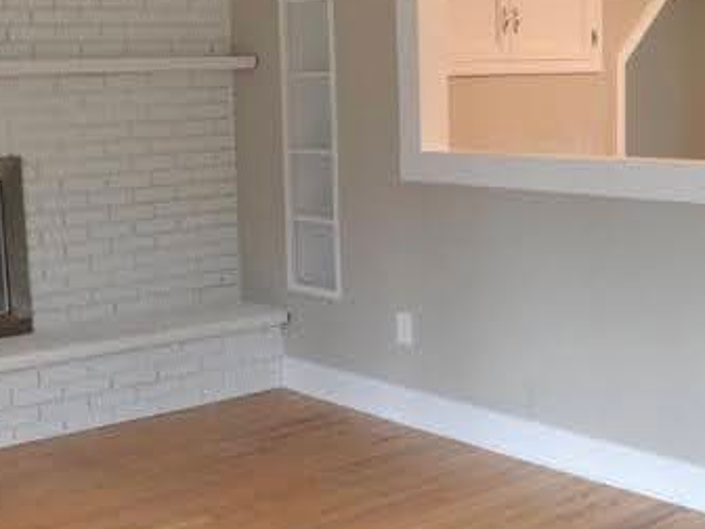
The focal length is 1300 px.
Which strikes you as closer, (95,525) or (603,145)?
(95,525)

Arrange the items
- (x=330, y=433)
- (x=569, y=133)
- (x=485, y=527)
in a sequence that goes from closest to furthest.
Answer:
(x=485, y=527) < (x=330, y=433) < (x=569, y=133)

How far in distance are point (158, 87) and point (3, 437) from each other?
1607 mm

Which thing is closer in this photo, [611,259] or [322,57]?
[611,259]

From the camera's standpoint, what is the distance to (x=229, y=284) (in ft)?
19.2

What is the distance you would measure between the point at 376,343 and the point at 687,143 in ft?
7.72

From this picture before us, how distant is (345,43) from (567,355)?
1.57 metres

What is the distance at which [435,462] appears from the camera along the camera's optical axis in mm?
4593

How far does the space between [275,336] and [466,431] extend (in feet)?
3.73

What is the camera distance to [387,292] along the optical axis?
16.8 ft

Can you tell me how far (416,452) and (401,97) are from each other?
1.32 meters

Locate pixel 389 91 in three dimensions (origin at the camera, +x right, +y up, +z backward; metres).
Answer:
(0.14, 0.66, -4.95)

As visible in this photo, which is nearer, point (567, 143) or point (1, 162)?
point (1, 162)

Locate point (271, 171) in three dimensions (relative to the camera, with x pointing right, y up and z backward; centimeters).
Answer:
(-35, 40, -562)

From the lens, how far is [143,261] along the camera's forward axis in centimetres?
556

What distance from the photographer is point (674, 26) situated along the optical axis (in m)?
6.44

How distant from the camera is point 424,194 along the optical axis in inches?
192

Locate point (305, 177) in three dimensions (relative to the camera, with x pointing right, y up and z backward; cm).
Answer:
(-20, 37, -555)

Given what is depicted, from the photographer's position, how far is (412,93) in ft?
15.8

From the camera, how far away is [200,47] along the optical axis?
564cm

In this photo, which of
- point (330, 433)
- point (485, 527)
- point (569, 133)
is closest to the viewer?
point (485, 527)

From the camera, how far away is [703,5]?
21.5ft

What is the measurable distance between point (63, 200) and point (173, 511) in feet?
5.45
